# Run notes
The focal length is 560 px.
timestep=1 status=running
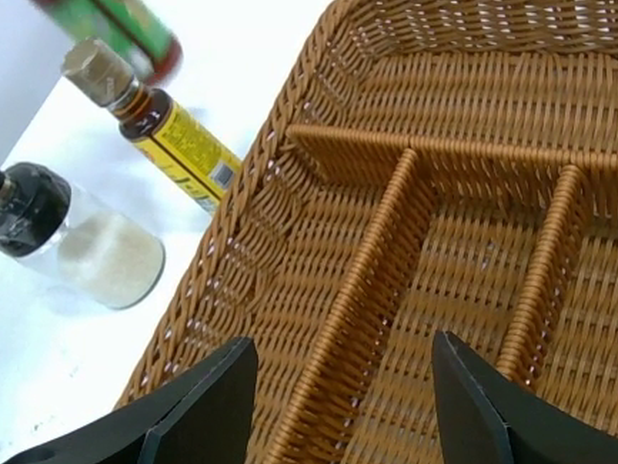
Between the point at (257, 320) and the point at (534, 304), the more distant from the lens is the point at (257, 320).
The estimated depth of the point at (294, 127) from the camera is 34.2 cm.
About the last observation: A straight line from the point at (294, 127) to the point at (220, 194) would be 7.7 cm long.
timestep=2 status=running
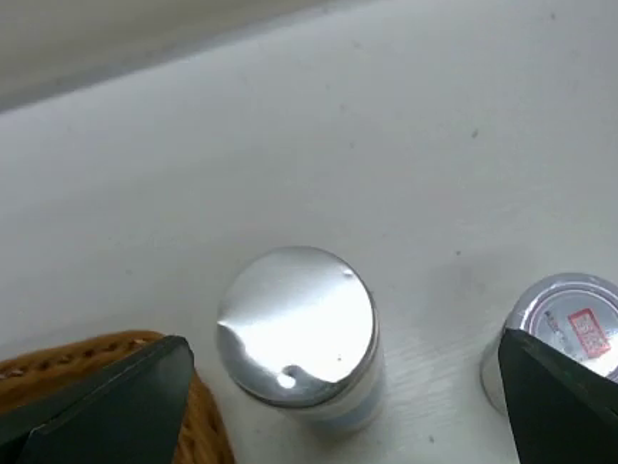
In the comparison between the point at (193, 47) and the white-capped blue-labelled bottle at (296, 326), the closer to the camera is the white-capped blue-labelled bottle at (296, 326).
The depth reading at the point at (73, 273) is 39.2 cm.
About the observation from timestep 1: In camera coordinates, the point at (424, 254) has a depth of 32.0 cm.
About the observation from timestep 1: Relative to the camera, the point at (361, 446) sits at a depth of 28.2 cm.
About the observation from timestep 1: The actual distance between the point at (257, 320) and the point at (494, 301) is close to 14.7 cm.
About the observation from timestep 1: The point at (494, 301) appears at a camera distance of 28.5 cm.
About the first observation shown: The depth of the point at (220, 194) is 38.7 cm.
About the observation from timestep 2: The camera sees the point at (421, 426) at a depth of 31.5 cm.
